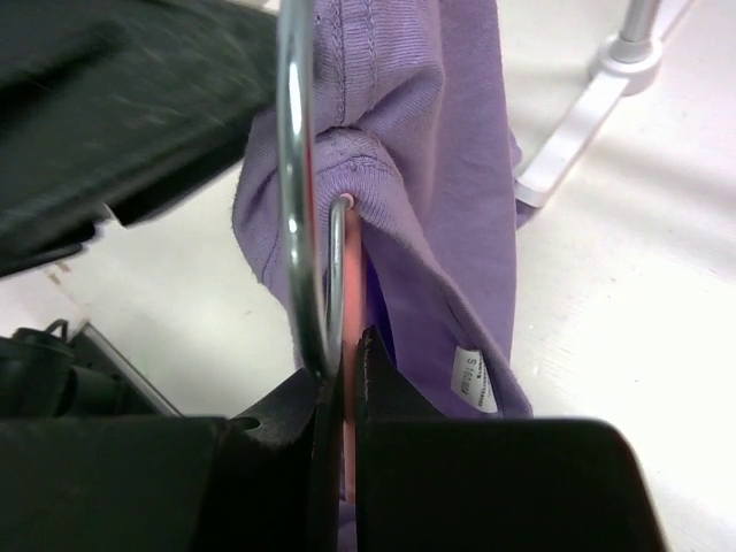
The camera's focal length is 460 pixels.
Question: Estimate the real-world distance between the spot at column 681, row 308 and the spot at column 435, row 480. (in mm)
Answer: 392 mm.

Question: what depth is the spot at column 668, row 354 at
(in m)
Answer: 0.335 m.

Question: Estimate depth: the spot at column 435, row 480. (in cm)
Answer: 3.1 cm.

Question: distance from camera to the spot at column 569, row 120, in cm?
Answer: 42.3 cm.

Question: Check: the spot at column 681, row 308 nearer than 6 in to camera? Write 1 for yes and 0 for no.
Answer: 0

